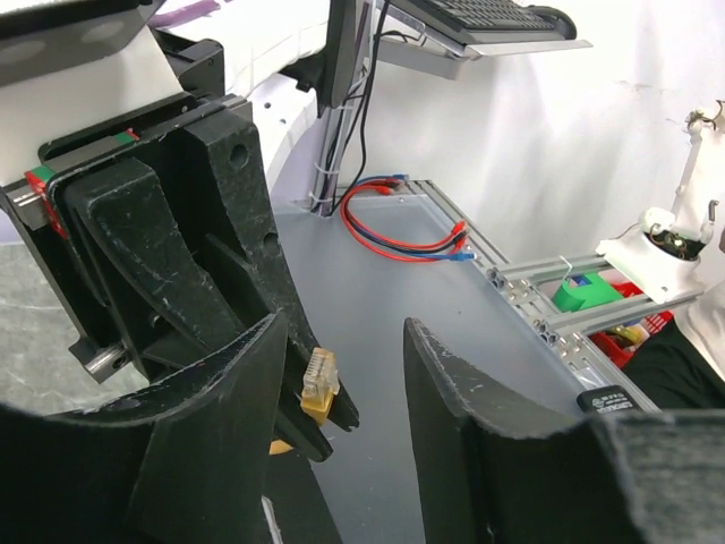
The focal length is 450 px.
### Say the depth of the point at <537, 17>. I need it in cm. A rough figure will do.
The point at <537, 17> appears at a camera distance of 65 centimetres.

### Next, the distance between the point at <316, 211> and the plug near <318, 384>. I need it in cm. A rough figure will do.
Measured in 3D, the distance from the point at <316, 211> to the plug near <318, 384> is 64 centimetres.

### Which one is more in the foreground, the plug near <318, 384> or the point at <316, 211>?
Of the plug near <318, 384> and the point at <316, 211>, the one in front from the camera's view is the plug near <318, 384>.

